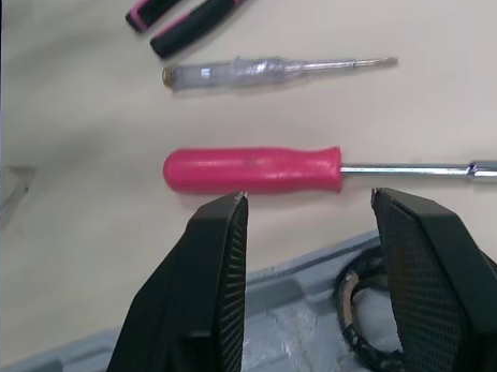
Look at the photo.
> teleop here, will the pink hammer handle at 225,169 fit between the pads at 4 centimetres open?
Yes
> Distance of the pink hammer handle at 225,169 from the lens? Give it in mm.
205 millimetres
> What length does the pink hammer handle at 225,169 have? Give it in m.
0.088 metres
